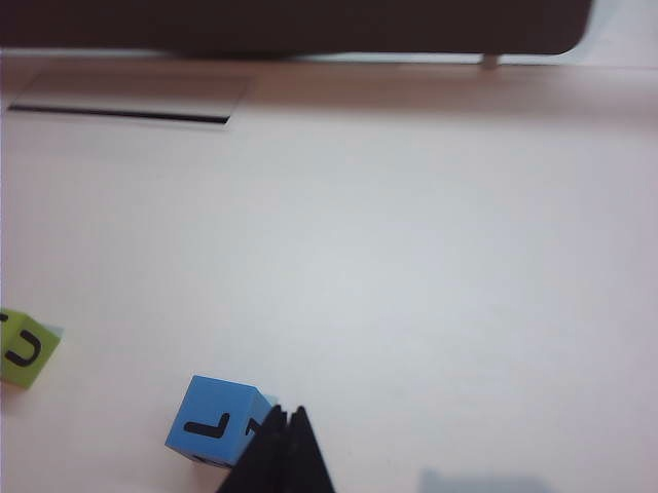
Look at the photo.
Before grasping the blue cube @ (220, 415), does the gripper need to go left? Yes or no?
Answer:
Yes
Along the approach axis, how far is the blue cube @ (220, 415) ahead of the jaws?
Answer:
Around 15.2cm
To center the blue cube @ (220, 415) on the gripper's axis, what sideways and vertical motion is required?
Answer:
7.4cm left, then 18.9cm down
